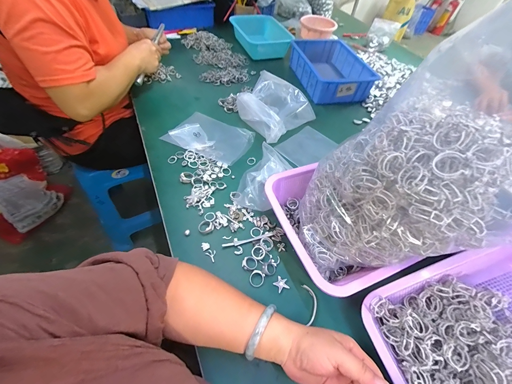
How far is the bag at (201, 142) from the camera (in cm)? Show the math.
Edges: (160, 138), (254, 133)
True span ≈ 23.9 cm
Span in pixels = √((254 - 160)² + (138 - 133)²) = 94 px
Focal length ≈ 230 px
Distance = focal length × true span / span in pixels = 230 × 23.9 / 94 = 58.5 cm
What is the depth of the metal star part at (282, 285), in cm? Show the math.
Edges: (279, 275), (285, 288)
True span ≈ 2.4 cm
Span in pixels = √((285 - 279)² + (288 - 275)²) = 14 px
Distance = focal length × true span / span in pixels = 230 × 2.4 / 14 = 39.4 cm
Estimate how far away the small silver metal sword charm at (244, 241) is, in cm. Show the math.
Edges: (222, 246), (273, 233)
True span ≈ 9.7 cm
Span in pixels = √((273 - 222)² + (246 - 233)²) = 53 px
Distance = focal length × true span / span in pixels = 230 × 9.7 / 53 = 42.1 cm
